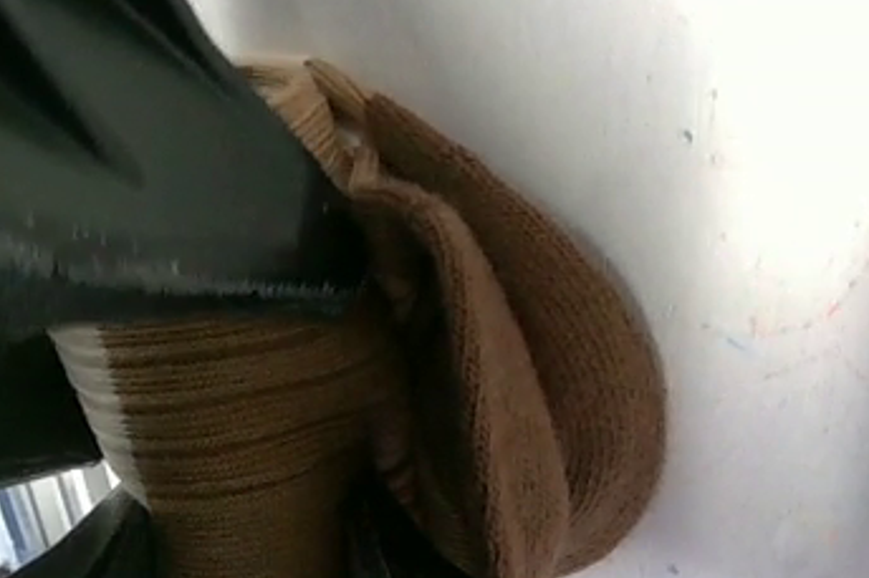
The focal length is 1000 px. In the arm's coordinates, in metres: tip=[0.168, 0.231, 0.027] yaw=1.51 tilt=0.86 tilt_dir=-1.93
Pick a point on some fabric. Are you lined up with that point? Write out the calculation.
Fabric: pixel (488, 379)
Where the gripper would land, going straight down: (358, 425)
Offset right in the picture ≈ 0.036 m
Offset up in the picture ≈ 0.038 m
Picture right, in the arm's axes = (cos(yaw), sin(yaw)) = (cos(1.51), sin(1.51)) = (0.061, 0.998)
Picture up, in the arm's axes = (-sin(yaw), cos(yaw)) = (-0.998, 0.061)
Move = offset right × picture right + offset up × picture up = 0.036 × (0.061, 0.998) + 0.038 × (-0.998, 0.061) = (-0.036, 0.038) m
Target = tip + move = (0.168, 0.231) + (-0.036, 0.038) = (0.132, 0.269) m
Distance to move = √((-0.036)² + 0.038²) = 0.052 m
Lined up (within 0.02 m)? 0.052 ≥ 0.02, so no
